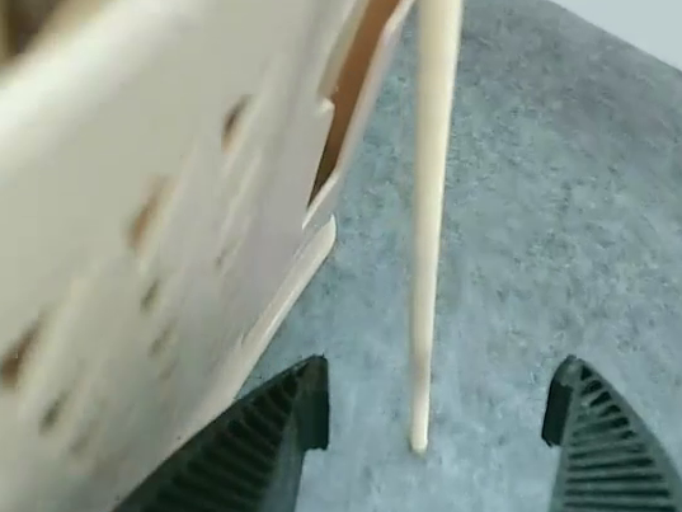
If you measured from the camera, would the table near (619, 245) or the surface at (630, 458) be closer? surface at (630, 458)
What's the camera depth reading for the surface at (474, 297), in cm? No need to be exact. 22
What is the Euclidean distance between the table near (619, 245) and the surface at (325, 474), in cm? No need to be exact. 16
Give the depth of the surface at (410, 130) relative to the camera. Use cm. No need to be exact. 26
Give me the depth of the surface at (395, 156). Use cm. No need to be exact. 25
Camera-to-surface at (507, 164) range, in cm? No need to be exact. 26
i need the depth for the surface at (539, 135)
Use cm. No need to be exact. 27
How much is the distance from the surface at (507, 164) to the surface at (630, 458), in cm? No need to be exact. 19
